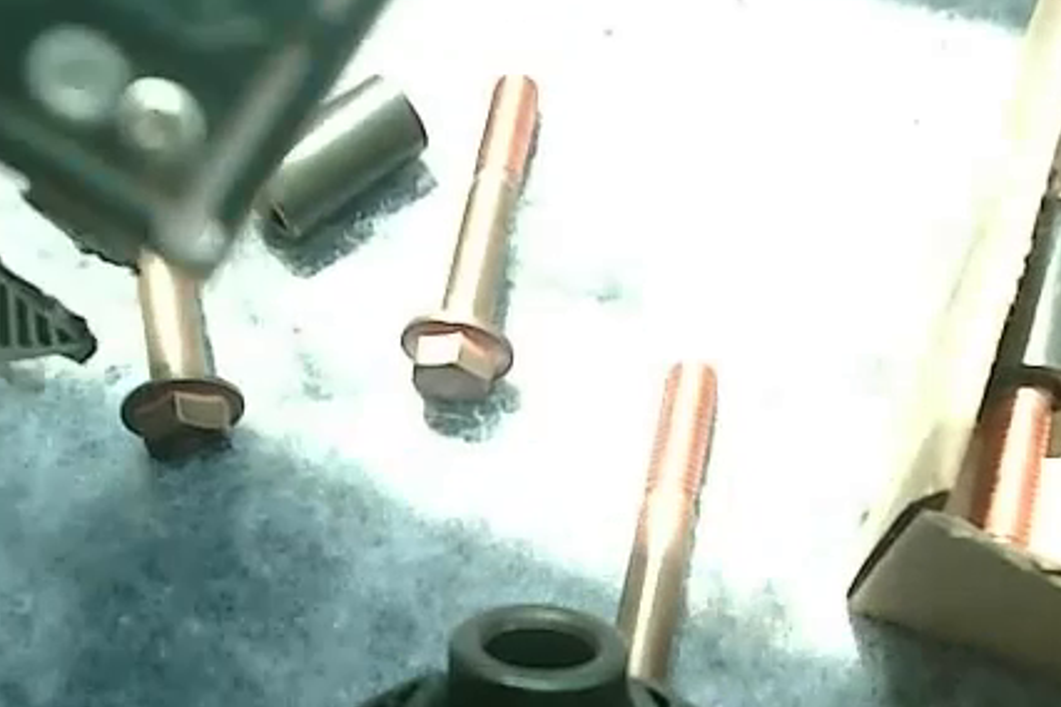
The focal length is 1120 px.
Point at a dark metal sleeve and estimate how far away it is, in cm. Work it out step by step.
Location: (367, 135)
Edges: (267, 204), (409, 104)
Span in pixels = √((409 − 267)² + (204 − 104)²) = 174 px
Real span ≈ 3.4 cm
Depth = focal length × real span ÷ span in pixels = 1120 × 3.4 ÷ 174 = 21.9 cm
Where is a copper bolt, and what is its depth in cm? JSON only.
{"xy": [666, 533], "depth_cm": 18.9}
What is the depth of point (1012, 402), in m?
0.19
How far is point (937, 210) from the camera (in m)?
0.22
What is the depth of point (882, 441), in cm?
20.4
